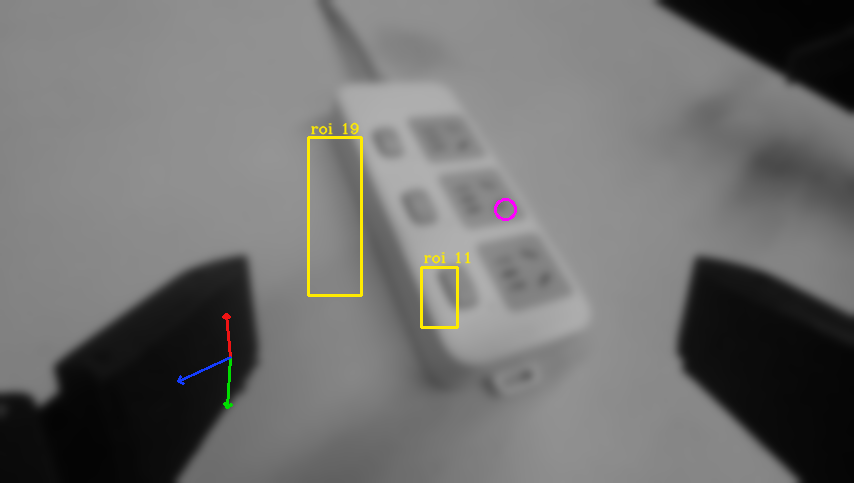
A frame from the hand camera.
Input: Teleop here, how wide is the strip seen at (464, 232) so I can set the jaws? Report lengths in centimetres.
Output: 7.5 centimetres.
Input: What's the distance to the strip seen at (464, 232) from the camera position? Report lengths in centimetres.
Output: 19.5 centimetres.
